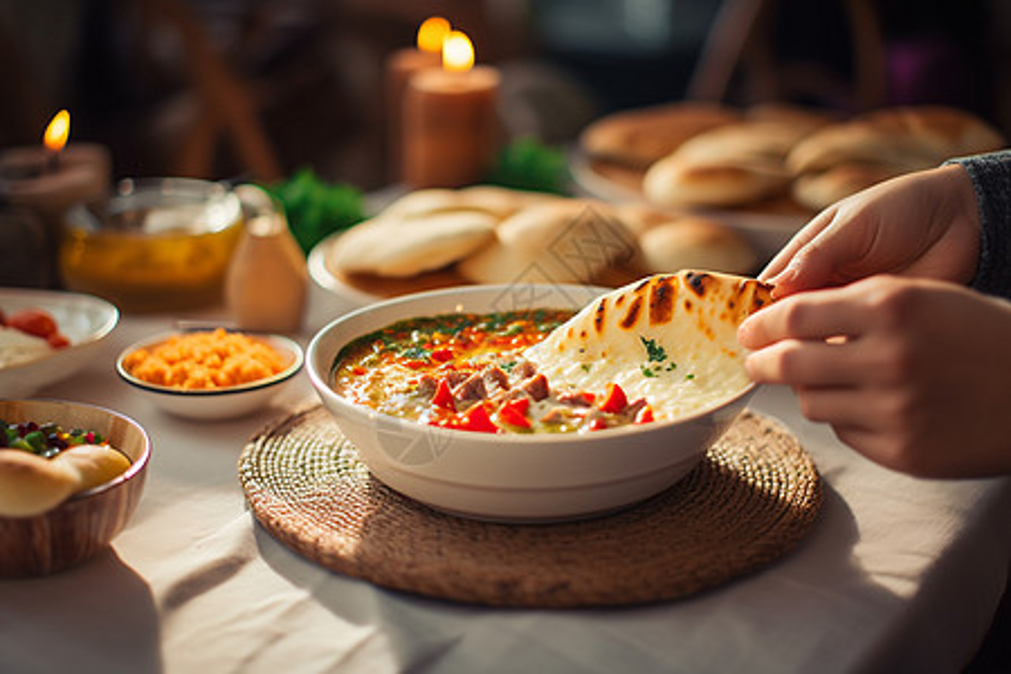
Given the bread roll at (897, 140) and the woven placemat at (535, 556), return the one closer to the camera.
the woven placemat
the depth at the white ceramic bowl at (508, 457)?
30.3in
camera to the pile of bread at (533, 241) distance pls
44.3in
